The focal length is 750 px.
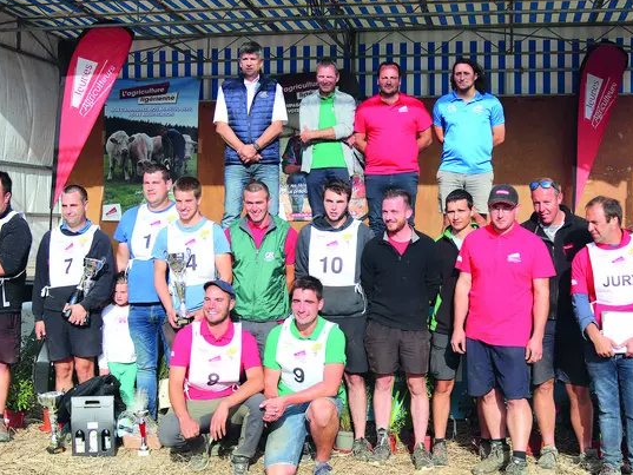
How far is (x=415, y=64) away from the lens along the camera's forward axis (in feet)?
37.7

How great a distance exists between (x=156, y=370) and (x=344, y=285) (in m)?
1.60

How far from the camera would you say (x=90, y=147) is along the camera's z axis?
12720 millimetres

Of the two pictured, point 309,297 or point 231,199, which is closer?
point 309,297

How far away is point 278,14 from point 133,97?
296cm

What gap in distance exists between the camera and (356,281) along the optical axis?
503 centimetres

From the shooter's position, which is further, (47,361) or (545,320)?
(47,361)

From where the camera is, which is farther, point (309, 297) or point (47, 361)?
point (47, 361)

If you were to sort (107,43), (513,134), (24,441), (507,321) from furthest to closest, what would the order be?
1. (513,134)
2. (107,43)
3. (24,441)
4. (507,321)

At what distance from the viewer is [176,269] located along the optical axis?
5.24m

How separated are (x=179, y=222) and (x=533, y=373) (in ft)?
8.49

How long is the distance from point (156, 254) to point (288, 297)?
974 mm

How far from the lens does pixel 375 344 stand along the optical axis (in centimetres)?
489

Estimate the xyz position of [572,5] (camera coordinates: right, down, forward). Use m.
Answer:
(3.49, -3.16, 10.16)

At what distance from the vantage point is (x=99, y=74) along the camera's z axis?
9652mm

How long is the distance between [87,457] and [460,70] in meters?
4.09

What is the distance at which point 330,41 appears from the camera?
11.8 meters

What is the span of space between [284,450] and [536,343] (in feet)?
5.54

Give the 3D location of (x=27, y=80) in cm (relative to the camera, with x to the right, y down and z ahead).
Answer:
(-438, -238, 1140)

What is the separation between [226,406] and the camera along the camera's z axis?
472 cm

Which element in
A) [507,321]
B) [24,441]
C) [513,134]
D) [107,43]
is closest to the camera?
[507,321]

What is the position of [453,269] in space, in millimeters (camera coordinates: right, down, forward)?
(897, 208, 4932)

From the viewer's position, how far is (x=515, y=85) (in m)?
11.3
